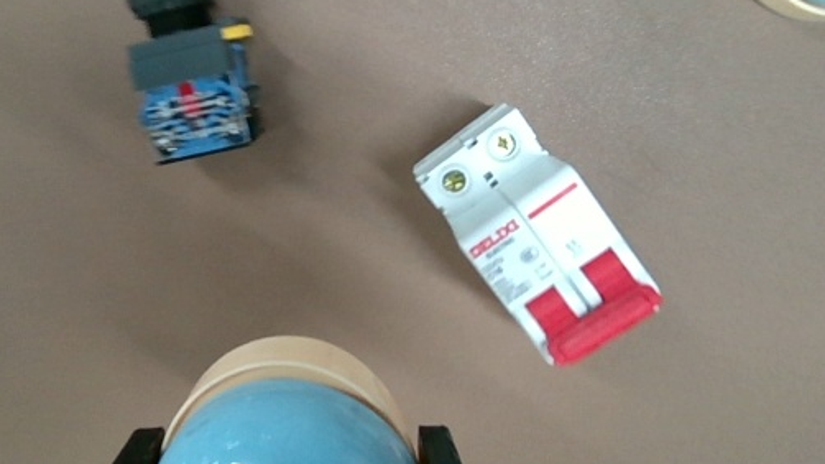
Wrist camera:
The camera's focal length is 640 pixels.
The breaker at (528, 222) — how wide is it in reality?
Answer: 3.4 cm.
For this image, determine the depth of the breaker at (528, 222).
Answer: 16.5 cm.
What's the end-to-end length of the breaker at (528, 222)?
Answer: 7.2 cm.
